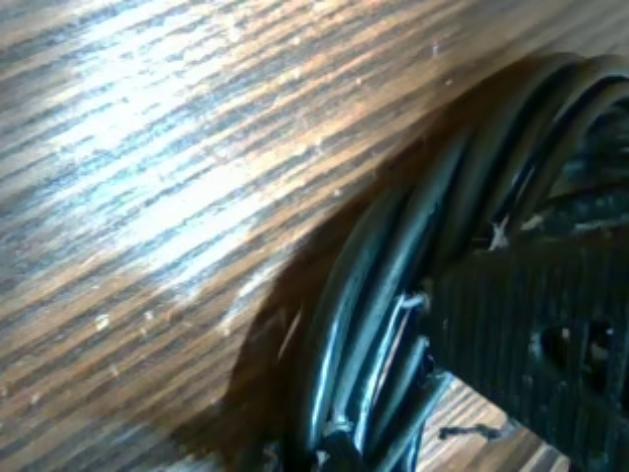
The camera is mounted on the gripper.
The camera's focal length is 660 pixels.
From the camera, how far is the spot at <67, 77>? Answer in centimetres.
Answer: 7.3 centimetres
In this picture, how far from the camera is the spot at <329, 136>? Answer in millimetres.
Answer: 95 millimetres
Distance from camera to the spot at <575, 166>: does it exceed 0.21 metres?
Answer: no
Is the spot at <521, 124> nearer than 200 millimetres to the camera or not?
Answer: yes
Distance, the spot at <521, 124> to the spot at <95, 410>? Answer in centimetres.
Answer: 7.9 centimetres
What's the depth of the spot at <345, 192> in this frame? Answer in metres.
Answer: 0.100 metres
